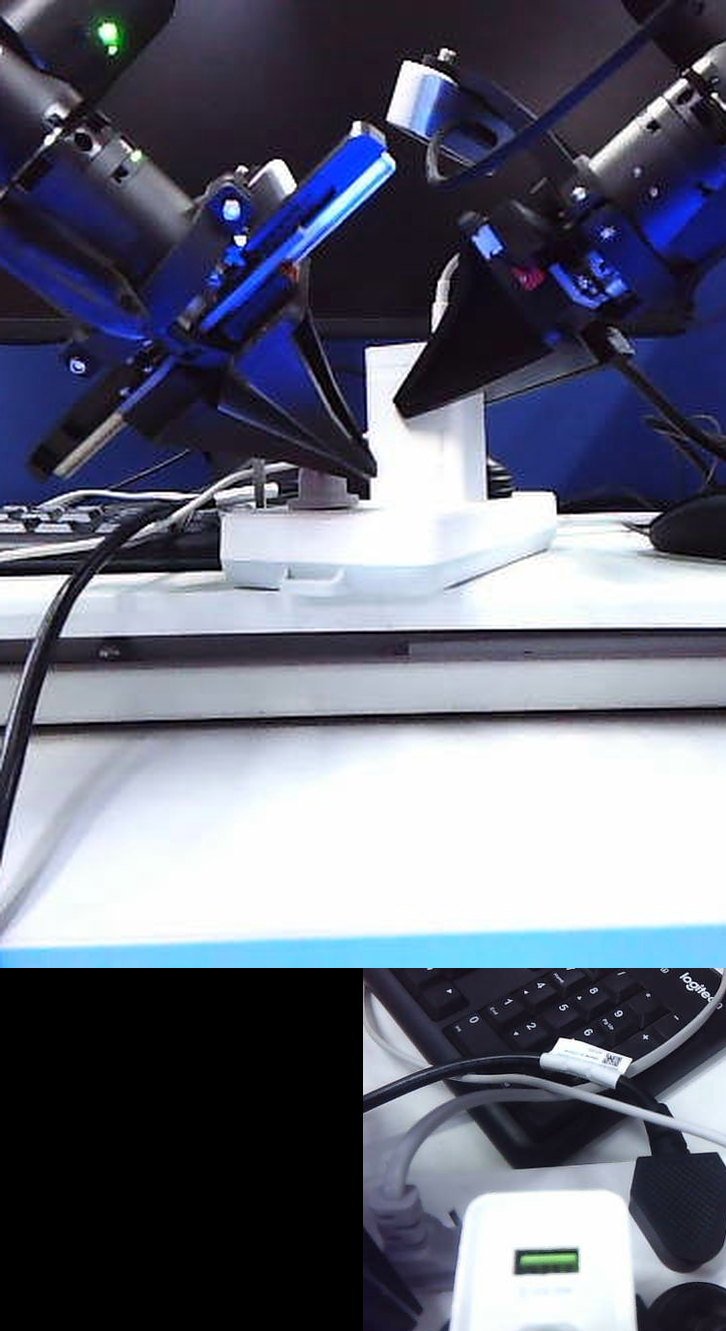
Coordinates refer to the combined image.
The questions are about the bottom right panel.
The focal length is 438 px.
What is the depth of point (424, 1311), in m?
0.14
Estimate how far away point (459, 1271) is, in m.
0.08
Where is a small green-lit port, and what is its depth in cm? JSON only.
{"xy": [544, 1261], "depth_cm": 8.2}
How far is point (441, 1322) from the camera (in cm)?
13.4
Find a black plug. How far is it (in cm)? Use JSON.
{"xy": [682, 1205], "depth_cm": 13.9}
